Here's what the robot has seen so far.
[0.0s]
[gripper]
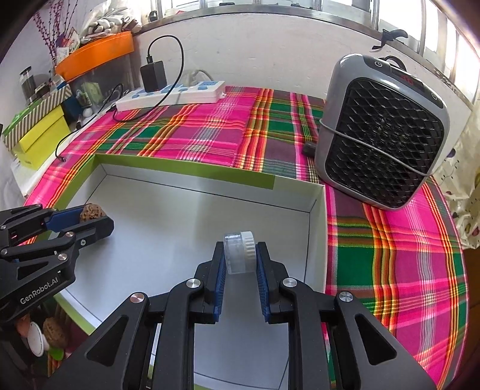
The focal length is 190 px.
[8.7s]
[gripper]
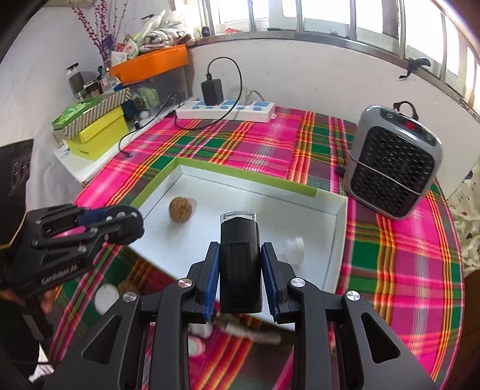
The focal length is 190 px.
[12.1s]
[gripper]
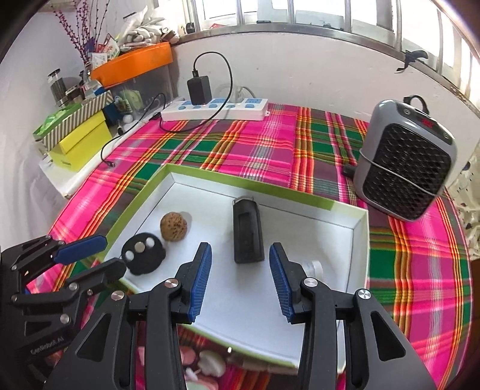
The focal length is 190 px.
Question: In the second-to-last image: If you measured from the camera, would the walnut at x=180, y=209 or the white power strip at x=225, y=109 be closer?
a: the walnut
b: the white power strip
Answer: a

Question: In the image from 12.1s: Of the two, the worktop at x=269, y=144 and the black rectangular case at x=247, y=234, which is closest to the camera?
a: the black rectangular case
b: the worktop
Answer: a

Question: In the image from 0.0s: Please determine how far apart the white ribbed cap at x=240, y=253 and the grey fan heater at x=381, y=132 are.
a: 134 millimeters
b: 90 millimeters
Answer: a

